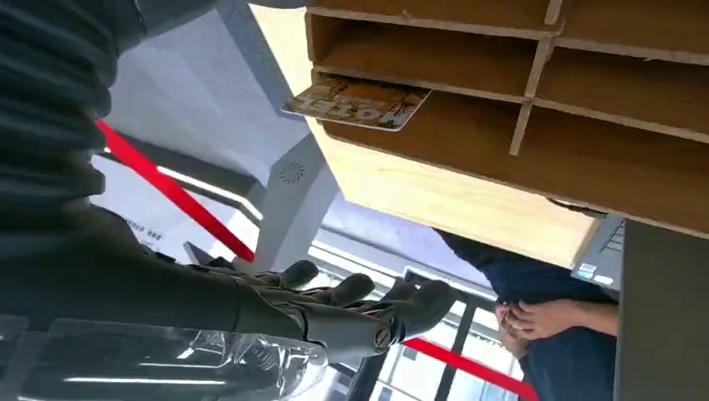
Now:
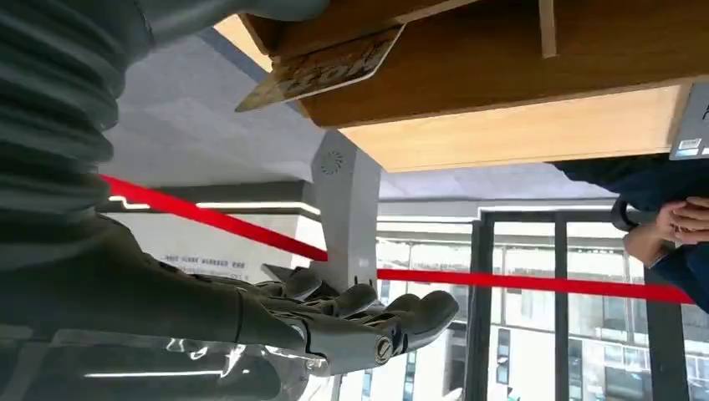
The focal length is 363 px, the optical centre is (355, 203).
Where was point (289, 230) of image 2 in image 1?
[224, 219]
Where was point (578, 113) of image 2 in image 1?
[517, 210]
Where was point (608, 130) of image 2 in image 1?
[534, 234]
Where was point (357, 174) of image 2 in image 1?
[312, 193]
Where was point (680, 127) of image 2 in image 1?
[585, 252]
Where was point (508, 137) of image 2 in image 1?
[457, 209]
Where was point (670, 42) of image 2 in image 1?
[583, 176]
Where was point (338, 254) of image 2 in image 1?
[264, 260]
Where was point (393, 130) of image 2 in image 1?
[366, 165]
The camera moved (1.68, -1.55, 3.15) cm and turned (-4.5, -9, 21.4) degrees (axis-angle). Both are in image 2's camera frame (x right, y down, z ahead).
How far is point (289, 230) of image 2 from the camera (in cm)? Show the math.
In image 1: (224, 219)
Lens distortion: small
Without the rotation = (224, 219) rotated by (4.5, 9, -21.4) degrees = (294, 225)
Shift in x = 294 − 289 = 5 px, too small to triangulate
Depth ≈ 283.3 cm
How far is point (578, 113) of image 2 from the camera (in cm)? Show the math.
In image 1: (517, 210)
Lens distortion: small
Without the rotation = (517, 210) rotated by (4.5, 9, -21.4) degrees = (576, 105)
Shift in y = 105 − 113 = -8 px, too small to triangulate
Depth ≈ 36.8 cm
